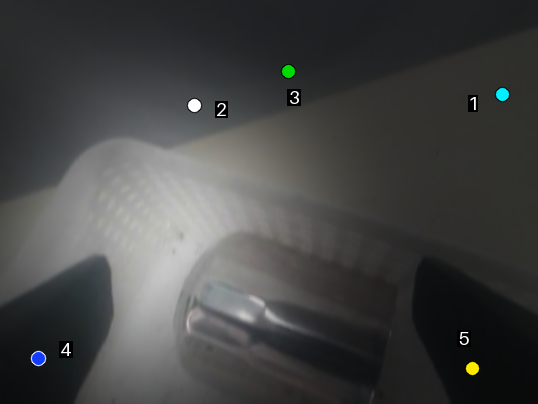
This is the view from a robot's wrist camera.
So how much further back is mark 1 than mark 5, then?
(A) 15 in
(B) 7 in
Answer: B
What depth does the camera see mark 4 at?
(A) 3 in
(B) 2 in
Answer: A
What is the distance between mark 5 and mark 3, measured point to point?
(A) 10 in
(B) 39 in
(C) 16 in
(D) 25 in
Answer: A
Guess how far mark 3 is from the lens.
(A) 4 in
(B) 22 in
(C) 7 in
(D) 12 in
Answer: D
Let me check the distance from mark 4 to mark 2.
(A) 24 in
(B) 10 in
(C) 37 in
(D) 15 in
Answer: B
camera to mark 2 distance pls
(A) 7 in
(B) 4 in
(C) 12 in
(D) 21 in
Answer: C
